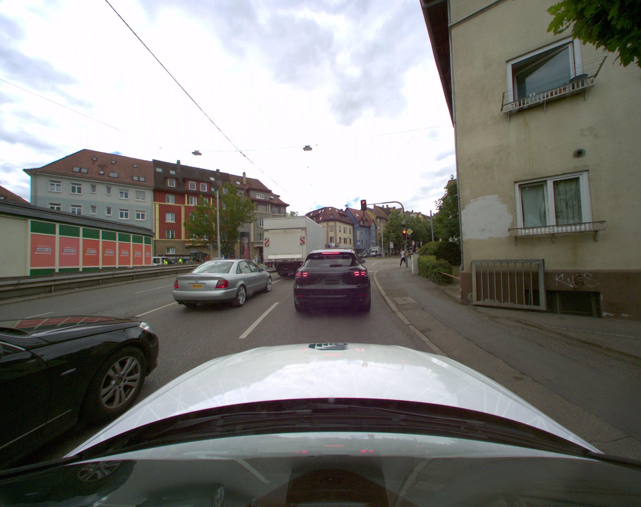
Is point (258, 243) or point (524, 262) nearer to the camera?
point (524, 262)

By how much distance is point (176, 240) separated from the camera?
1758 inches

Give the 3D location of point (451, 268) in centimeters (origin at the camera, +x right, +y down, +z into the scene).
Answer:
(472, 60, 897)

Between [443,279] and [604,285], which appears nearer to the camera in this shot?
[604,285]

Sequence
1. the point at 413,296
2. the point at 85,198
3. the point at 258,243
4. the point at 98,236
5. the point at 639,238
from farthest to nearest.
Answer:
1. the point at 258,243
2. the point at 85,198
3. the point at 98,236
4. the point at 413,296
5. the point at 639,238

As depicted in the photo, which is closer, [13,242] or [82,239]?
[13,242]

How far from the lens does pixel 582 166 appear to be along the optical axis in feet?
16.8

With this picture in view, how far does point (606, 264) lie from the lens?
491 cm

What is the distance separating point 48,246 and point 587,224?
20106 millimetres

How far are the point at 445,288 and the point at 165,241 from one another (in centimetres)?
4890

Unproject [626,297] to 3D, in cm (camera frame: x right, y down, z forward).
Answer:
(590, 88, 469)

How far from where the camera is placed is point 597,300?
492cm

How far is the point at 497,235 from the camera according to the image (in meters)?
5.93

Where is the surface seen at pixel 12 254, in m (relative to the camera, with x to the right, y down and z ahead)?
(-13.46, 0.11, 10.33)

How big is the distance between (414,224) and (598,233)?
6906 centimetres

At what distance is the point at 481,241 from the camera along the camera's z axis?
611 cm

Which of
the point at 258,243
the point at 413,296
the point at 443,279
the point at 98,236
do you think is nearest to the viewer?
the point at 413,296

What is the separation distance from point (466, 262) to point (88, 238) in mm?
18812

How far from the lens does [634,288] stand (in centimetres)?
463

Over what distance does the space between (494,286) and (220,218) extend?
31770 mm

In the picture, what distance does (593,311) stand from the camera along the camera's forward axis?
5072 millimetres

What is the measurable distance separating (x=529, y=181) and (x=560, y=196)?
2.27 feet

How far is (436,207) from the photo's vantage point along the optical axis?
53.7 ft
